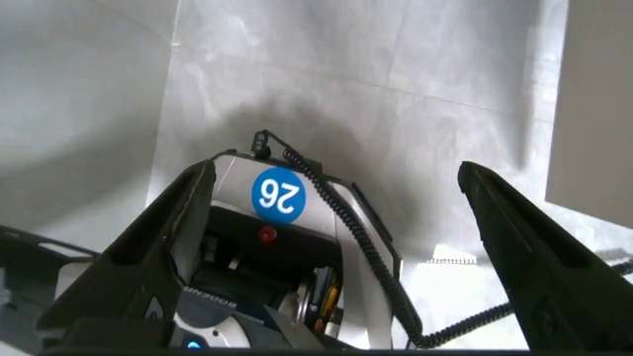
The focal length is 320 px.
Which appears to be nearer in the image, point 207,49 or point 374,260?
point 374,260

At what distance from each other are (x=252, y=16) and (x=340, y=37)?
0.226 meters

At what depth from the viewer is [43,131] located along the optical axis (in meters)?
0.616

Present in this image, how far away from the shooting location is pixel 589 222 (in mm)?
661

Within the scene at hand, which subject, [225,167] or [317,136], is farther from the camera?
[317,136]

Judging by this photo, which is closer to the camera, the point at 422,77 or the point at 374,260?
the point at 374,260

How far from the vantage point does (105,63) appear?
2.250 feet

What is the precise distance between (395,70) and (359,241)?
41.2 centimetres

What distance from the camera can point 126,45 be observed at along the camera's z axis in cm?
71.9

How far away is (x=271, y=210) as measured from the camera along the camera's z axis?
0.553 meters

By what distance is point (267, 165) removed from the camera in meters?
0.551

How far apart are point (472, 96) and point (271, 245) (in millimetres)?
522

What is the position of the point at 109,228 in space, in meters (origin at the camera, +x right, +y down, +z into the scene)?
(-0.542, 0.132, 0.849)

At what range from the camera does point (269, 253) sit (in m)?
0.561

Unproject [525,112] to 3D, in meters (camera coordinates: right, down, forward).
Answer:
(0.440, -0.139, 0.669)

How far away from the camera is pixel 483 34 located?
26.43 inches

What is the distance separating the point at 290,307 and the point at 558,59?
703mm

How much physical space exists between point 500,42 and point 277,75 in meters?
0.494

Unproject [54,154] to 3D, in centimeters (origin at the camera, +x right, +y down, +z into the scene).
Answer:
(-52.9, -4.9, 65.3)

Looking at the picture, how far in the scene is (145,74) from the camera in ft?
2.613

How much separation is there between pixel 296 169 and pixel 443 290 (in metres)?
0.480
